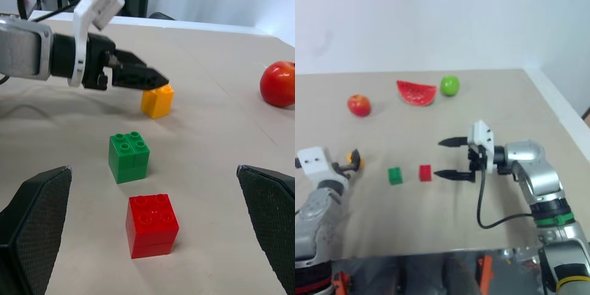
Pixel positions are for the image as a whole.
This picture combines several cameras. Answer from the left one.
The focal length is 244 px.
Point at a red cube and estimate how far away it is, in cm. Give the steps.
Position in the image: (151, 224)
Edge pixels: (148, 195), (156, 256)
Apparent size = √((156 − 148)² + (256 − 195)²) = 62 px
Physical size ≈ 4.9 cm
Distance from the camera = focal length × physical size / apparent size = 244 × 4.9 / 62 = 19.3 cm
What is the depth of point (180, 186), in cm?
25.6
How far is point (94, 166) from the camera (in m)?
0.27
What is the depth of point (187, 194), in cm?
24.8
